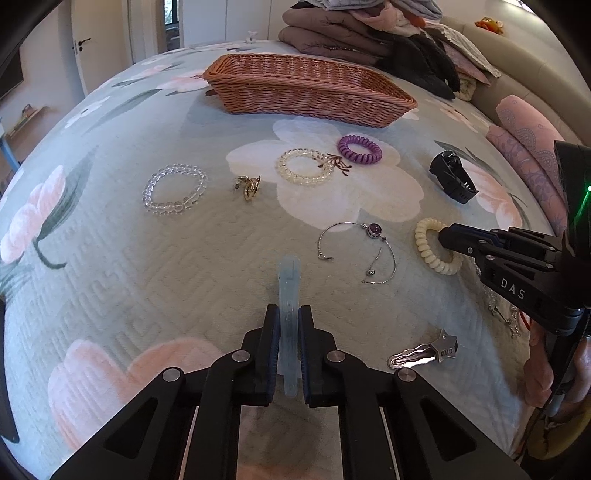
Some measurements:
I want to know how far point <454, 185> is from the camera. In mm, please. Somewhere near 197 mm.
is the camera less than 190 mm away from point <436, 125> No
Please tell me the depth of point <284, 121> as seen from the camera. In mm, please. It's 239 mm away.
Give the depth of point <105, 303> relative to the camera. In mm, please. The camera is 111 mm from point <105, 303>.
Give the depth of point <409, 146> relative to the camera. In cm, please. I'd estimate 25.6 cm.
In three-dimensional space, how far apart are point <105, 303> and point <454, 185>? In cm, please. 33.3 cm
